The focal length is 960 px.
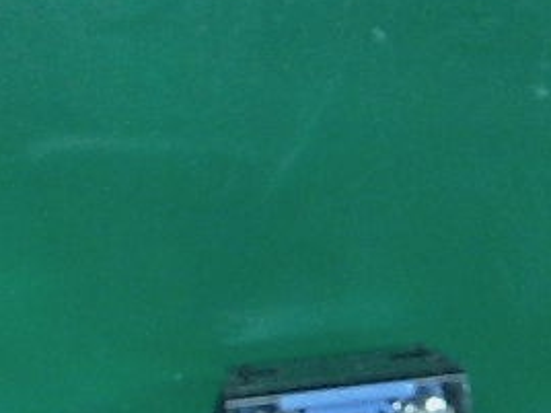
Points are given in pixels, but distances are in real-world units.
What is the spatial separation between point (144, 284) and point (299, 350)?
0.027 m

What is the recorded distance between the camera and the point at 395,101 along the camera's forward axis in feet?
0.509

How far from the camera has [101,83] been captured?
15.1 cm

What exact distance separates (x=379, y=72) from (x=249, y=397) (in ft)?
0.186

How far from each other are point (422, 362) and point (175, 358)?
0.040m

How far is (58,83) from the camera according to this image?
15.0 centimetres

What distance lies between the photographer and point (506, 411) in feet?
0.523

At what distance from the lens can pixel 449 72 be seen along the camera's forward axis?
0.512 feet

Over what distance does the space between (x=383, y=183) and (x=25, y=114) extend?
0.188ft

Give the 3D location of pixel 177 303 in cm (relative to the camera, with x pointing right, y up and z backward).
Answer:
(-1.6, -1.6, -15.3)

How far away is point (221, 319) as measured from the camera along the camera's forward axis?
0.506 ft

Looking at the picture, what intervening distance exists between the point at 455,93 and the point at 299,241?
34 mm

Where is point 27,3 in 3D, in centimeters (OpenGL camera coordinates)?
(-3.8, 3.1, -14.9)

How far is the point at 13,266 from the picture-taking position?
0.493 ft

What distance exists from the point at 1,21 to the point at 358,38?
55 millimetres

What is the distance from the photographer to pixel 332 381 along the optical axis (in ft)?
0.443

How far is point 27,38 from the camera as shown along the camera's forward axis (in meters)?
0.149

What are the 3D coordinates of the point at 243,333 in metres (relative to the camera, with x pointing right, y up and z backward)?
(-0.005, -0.021, -0.155)
